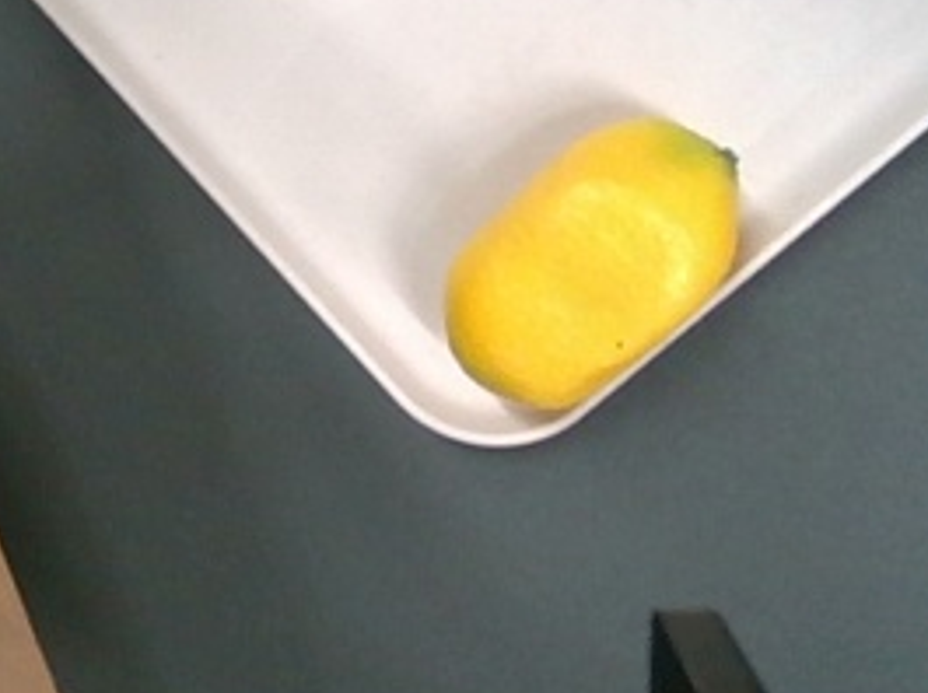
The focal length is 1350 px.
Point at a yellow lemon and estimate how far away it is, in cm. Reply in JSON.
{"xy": [614, 243], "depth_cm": 31.5}
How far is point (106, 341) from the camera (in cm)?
39.3
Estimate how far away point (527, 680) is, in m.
0.382
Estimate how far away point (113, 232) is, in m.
0.388
